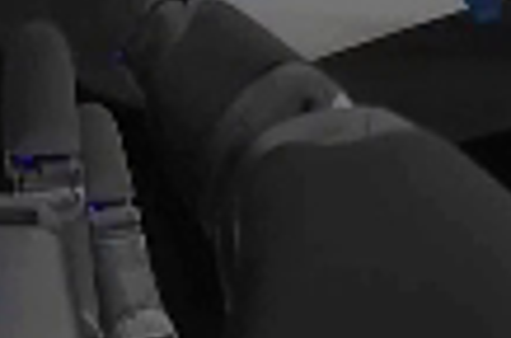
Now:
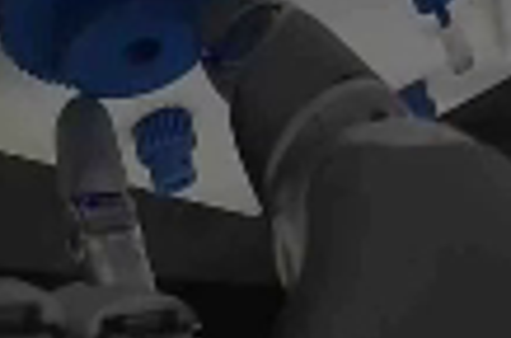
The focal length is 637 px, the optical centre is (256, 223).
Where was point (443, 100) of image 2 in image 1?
out of view
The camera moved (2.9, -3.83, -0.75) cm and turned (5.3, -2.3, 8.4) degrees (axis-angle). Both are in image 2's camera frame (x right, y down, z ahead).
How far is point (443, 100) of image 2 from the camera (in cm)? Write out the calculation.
Same point in image 1: out of view, so can't triangulate
Depth ≈ 30.3 cm
